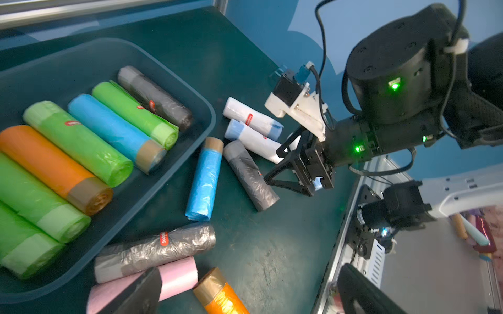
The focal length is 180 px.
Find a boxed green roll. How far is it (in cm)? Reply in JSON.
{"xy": [109, 93], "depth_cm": 30.0}
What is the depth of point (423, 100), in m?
0.151
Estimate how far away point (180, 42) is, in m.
0.477
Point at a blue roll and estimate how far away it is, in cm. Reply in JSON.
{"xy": [201, 197], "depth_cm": 29.5}
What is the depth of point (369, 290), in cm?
7.3
